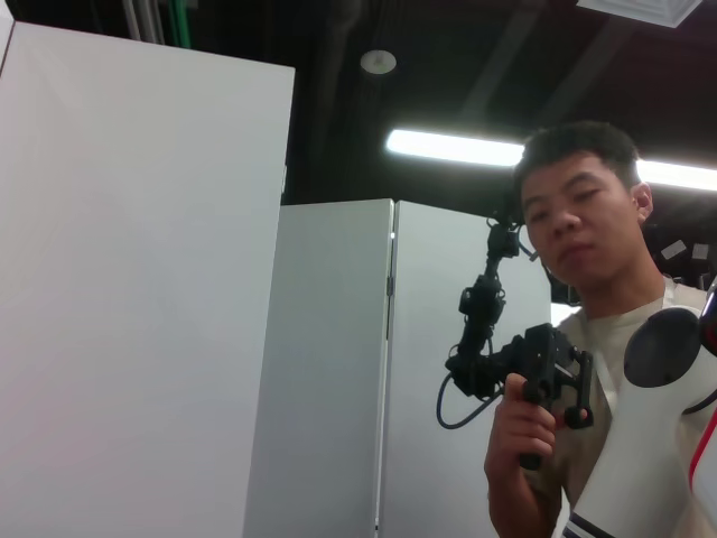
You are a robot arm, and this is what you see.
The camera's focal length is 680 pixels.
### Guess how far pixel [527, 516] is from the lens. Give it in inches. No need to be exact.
Pixel [527, 516] sits about 36 in away.

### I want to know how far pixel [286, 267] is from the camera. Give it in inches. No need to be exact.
Roughly 60 in from the viewpoint.

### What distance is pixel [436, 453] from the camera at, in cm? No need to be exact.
That's 136 cm.

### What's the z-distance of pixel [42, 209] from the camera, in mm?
About 864 mm from the camera.

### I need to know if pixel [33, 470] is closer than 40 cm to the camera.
no

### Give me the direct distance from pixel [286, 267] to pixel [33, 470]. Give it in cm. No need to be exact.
I get 81 cm.

